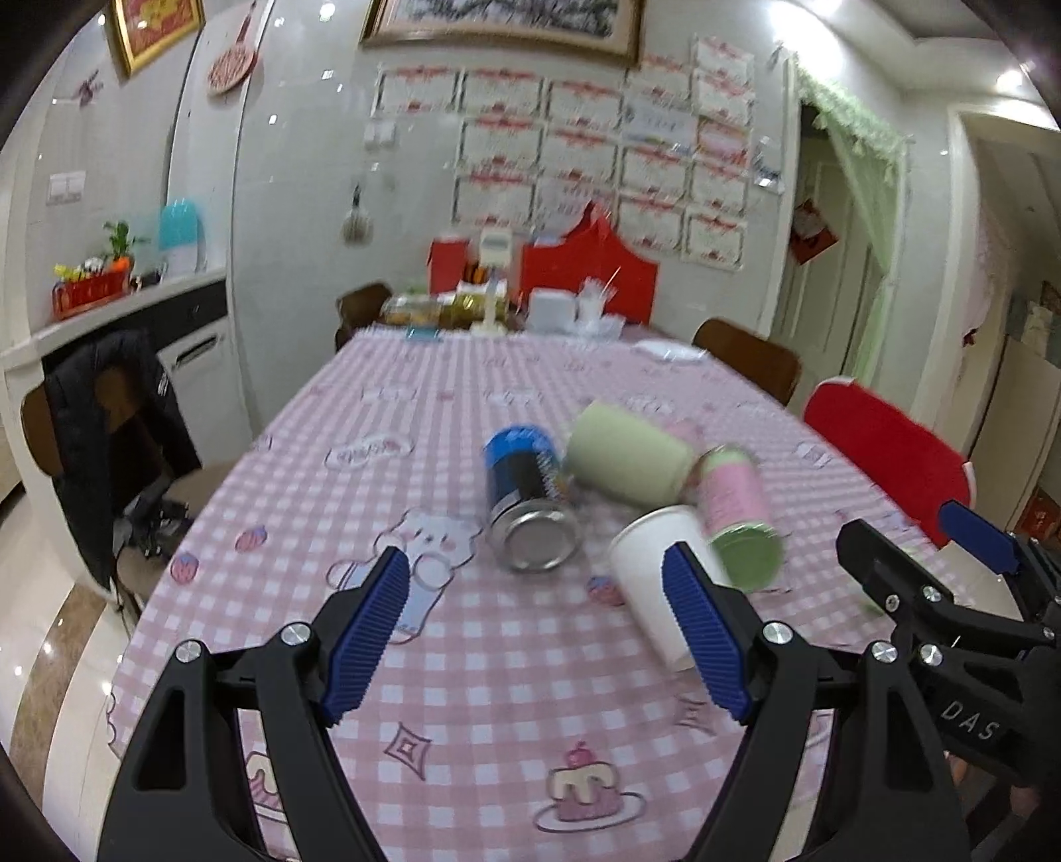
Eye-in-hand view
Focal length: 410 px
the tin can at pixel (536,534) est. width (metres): 0.054
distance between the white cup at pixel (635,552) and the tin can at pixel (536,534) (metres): 0.065
